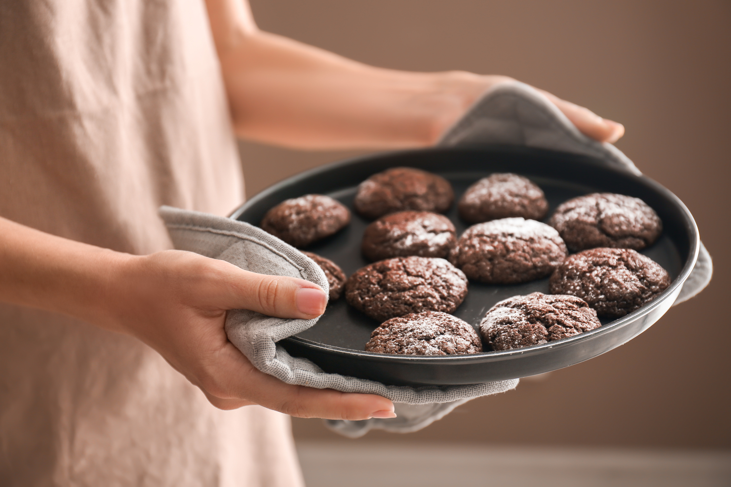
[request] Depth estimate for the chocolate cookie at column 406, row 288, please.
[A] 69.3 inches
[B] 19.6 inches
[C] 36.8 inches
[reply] B
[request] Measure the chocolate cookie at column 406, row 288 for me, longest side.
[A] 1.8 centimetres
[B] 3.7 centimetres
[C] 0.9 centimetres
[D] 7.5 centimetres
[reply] D
